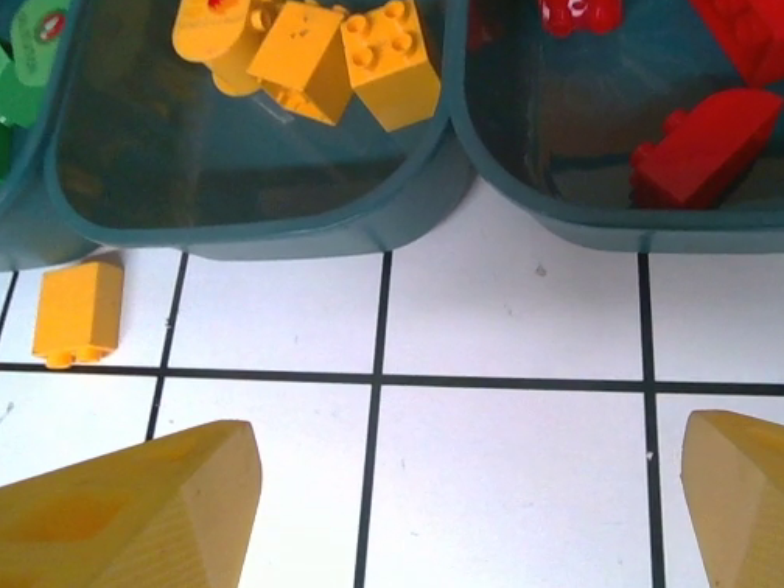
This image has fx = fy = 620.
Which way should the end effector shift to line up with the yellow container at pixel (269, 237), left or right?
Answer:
Left
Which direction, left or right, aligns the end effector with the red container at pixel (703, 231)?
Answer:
Right
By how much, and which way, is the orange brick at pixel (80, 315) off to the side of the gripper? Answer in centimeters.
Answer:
16.5 cm to the left
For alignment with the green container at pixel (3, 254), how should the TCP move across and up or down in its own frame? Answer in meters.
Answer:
0.192 m to the left, then 0.054 m down
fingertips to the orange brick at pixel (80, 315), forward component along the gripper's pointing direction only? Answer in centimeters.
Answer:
About 15.1 cm
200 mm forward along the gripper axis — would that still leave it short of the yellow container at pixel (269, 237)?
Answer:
Nope
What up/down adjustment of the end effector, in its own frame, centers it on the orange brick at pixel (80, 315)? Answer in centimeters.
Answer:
8.2 cm down
